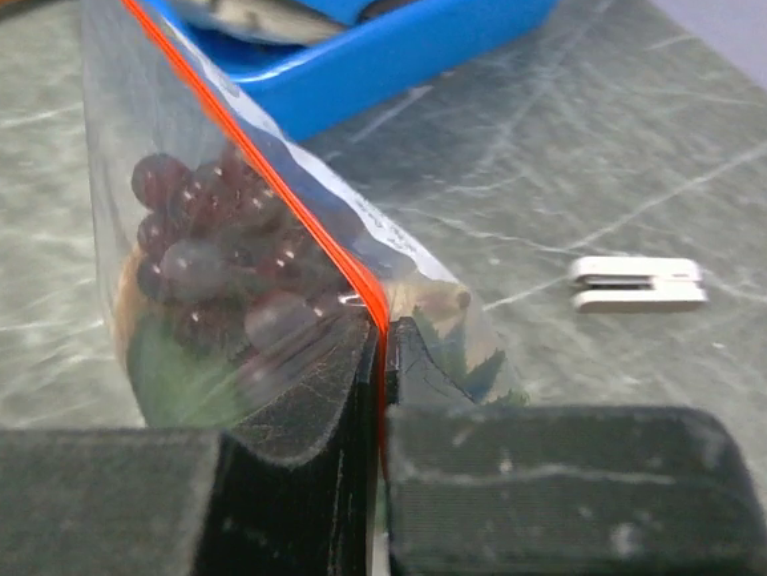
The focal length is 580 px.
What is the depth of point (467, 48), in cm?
52.1
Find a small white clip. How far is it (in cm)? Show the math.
Position in the image: (629, 284)
Opposite edges: (573, 284), (699, 284)
Apparent size = 699 - 573 = 126 px
Real size: about 9.8 cm
Distance = focal length * real size / apparent size = 580 * 9.8 / 126 = 45.1 cm
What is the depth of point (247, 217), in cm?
16.8
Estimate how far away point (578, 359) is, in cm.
44.4
